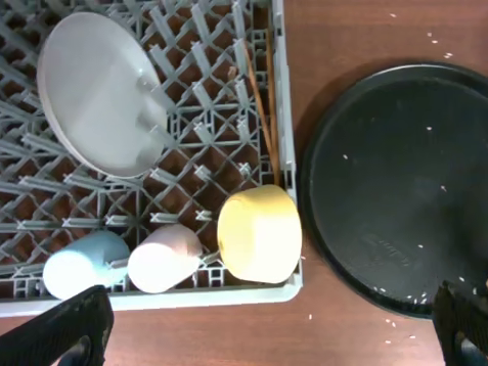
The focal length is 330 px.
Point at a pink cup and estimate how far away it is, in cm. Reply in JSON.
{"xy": [165, 259], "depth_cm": 36.9}
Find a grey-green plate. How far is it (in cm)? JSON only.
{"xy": [100, 92], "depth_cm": 39.0}
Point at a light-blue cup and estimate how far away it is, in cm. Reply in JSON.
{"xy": [81, 268], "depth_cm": 36.5}
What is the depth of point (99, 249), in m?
0.390
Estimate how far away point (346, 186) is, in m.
0.481
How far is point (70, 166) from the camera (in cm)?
47.3
